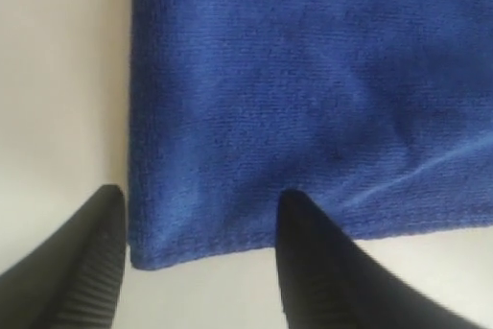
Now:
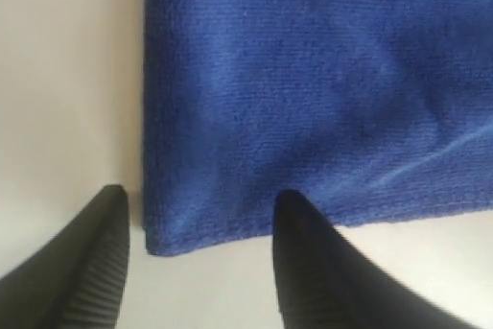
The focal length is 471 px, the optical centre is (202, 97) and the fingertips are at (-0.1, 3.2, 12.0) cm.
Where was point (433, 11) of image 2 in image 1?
[403, 42]
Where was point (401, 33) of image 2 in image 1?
[373, 62]
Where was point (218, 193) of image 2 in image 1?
[199, 210]
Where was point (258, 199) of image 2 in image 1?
[237, 216]
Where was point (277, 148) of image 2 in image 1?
[255, 169]
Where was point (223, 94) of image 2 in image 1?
[205, 118]
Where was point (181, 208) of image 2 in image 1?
[164, 224]
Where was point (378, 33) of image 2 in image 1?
[351, 62]
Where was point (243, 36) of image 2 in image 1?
[222, 65]
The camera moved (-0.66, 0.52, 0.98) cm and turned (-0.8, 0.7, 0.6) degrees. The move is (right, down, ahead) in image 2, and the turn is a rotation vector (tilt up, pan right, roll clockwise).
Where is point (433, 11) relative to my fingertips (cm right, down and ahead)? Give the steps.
Same point in image 1: (403, 42)
Lens distortion: small
Without the rotation = (403, 42) rotated by (0.8, -0.7, -0.6) degrees = (396, 34)
Shift in x = 396 - 433 = -37 px
Pixels from centre = 396 - 202 = 194 px
Depth = (focal length × move right - pixels from centre × move ahead) / shift = (471 × (-0.66) - 194 × 0.98) / (-37) = (-310.86 - 190.12) / (-37) = -500.98 / (-37) = 13.5 cm
Right of the camera = (x - centre x) × depth / focal length = (433 - 202) × 13.5 / 471 = 6.6 cm
Down from the camera = (y - centre y) × depth / focal length = (11 - 97) × 13.5 / 471 = -2.5 cm
From the fingertips = (right, down, depth) - fingertips = (6.6, -2.5, 13.5) - (-0.1, 3.2, 12.0) = (6.7, -5.7, 1.5) cm
Between the fingers? no
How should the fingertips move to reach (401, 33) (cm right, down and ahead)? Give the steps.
Same point in image 1: (373, 62)
Lens distortion: small
Without the rotation = (373, 62) rotated by (0.8, -0.7, -0.6) degrees = (366, 54)
Shift in x = 366 - 401 = -35 px
Pixels from centre = 366 - 202 = 164 px
Depth = (focal length × move right - pixels from centre × move ahead) / shift = (471 × (-0.66) - 164 × 0.98) / (-35) = (-310.86 - 160.72) / (-35) = -471.58 / (-35) = 13.5 cm
Right of the camera = (x - centre x) × depth / focal length = (401 - 202) × 13.5 / 471 = 5.7 cm
Down from the camera = (y - centre y) × depth / focal length = (33 - 97) × 13.5 / 471 = -1.8 cm
From the fingertips = (right, down, depth) - fingertips = (5.7, -1.8, 13.5) - (-0.1, 3.2, 12.0) = (5.8, -5.0, 1.5) cm
Between the fingers? no
